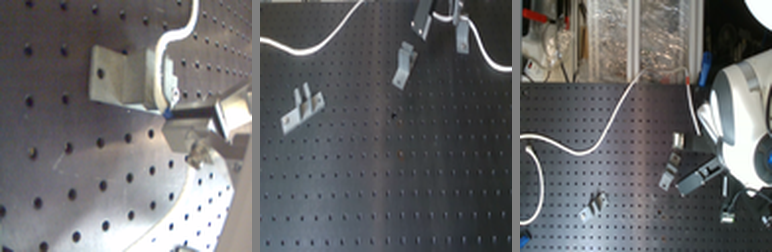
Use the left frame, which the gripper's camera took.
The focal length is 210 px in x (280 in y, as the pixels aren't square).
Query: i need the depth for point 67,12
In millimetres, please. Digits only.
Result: 130
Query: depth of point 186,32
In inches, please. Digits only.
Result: 7.6
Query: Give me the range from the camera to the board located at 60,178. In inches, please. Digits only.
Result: 5.1
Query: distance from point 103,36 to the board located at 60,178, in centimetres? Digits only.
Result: 8.2
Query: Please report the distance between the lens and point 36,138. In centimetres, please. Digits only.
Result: 12.1
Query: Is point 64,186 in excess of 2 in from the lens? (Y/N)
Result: Y.
